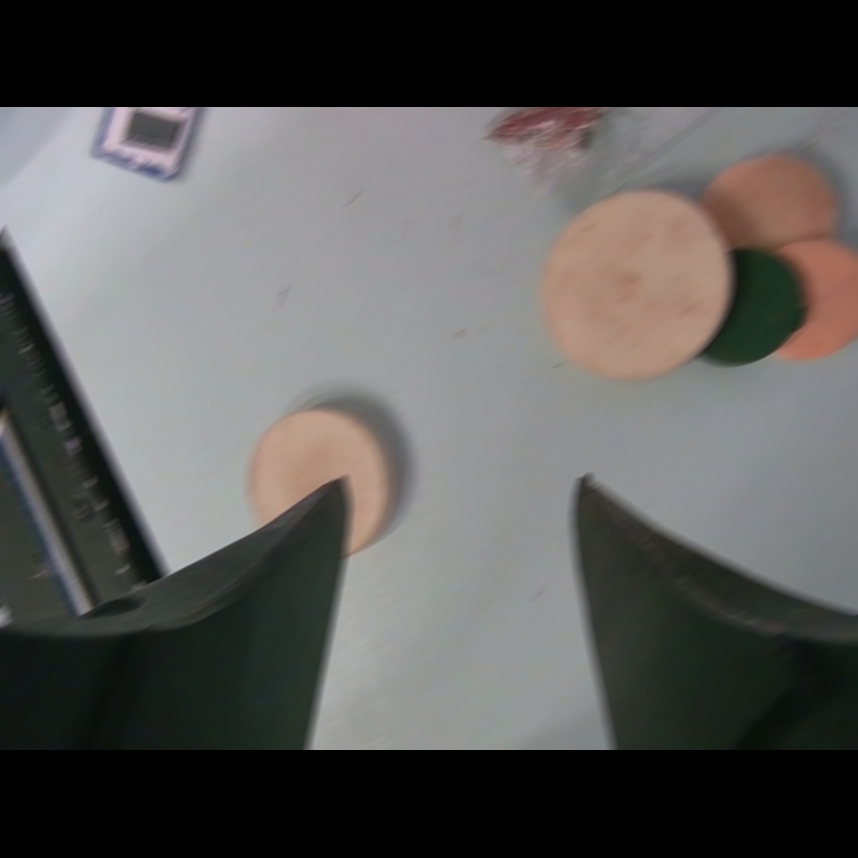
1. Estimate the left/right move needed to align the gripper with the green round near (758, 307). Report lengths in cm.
The sideways correction needed to align the end effector with the green round near (758, 307) is 13.1 cm to the right.
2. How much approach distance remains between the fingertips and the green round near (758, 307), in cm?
The axial distance from the jaws to the green round near (758, 307) is 12.0 cm.
